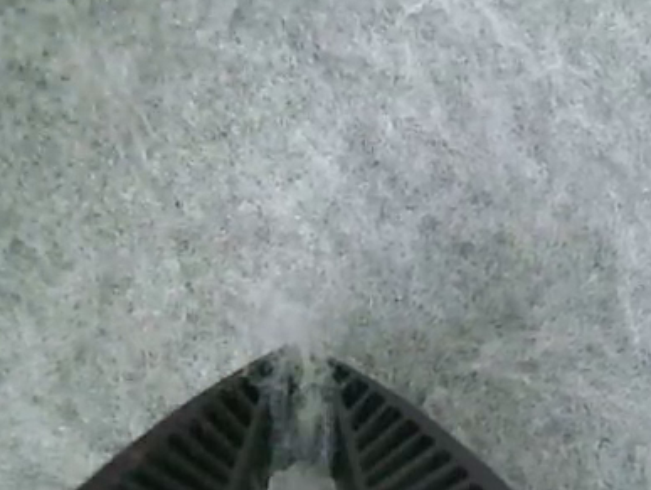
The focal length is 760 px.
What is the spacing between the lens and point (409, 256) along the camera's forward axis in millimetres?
179

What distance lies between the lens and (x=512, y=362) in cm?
17.9

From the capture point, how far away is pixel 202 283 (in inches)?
6.39

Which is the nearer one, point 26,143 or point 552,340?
point 26,143

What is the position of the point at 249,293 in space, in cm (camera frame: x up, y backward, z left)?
(-1.1, -16.5, 1.6)

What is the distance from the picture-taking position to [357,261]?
0.572ft

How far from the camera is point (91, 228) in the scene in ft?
0.520

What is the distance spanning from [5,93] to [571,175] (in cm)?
13.8

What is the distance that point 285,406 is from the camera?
13.3cm

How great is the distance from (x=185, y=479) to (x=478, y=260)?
0.335 feet

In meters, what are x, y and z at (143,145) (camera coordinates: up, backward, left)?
(0.022, -0.167, 0.039)

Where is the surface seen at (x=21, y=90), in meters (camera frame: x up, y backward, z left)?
(0.032, -0.162, 0.063)

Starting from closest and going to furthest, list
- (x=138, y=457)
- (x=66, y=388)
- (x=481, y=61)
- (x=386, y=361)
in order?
(x=138, y=457) → (x=66, y=388) → (x=386, y=361) → (x=481, y=61)

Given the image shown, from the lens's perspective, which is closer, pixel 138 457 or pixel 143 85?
pixel 138 457

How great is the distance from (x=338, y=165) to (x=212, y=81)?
35mm

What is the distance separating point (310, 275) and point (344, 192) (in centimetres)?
2.2

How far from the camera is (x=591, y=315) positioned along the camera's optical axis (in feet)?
0.621

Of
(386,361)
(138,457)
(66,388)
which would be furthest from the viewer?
(386,361)

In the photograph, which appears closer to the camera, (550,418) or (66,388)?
(66,388)

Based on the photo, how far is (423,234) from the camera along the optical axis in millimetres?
181

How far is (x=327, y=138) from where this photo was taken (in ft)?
0.593

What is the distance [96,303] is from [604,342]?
0.399 ft
